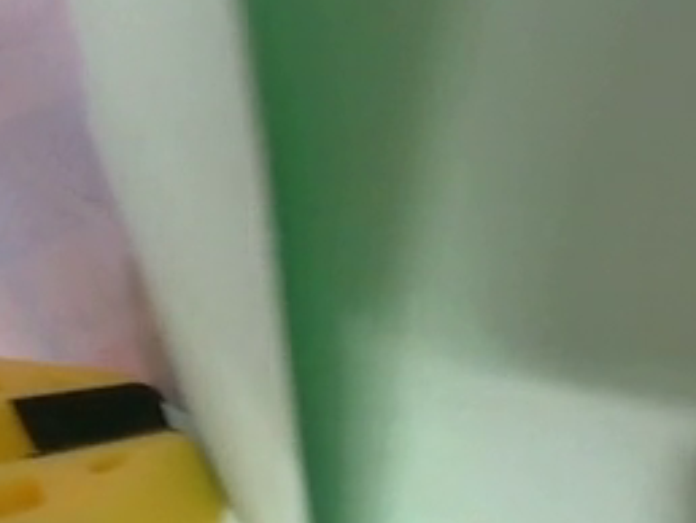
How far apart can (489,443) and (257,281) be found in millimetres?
37

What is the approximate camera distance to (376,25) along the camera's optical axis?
95 millimetres

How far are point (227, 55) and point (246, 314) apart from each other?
0.037 metres

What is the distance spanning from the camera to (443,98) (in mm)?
93

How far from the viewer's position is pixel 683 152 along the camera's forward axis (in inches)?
3.03

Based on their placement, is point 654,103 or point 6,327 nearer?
point 654,103

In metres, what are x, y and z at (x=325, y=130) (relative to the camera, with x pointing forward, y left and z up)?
(0.109, 0.002, 0.013)

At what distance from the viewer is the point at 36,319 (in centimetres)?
19.9

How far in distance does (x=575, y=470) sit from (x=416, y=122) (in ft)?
0.124

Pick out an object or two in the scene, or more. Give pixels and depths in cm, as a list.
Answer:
- paper (546, 98): 8.4 cm

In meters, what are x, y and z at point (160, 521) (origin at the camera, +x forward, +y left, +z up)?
(0.143, 0.024, -0.034)

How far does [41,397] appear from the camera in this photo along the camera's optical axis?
0.543ft

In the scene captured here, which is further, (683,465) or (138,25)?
(138,25)

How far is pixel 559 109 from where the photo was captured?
0.084m

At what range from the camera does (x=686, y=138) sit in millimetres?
76

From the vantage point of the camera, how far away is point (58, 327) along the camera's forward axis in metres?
0.192

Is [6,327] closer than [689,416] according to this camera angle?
No

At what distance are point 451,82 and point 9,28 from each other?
84mm
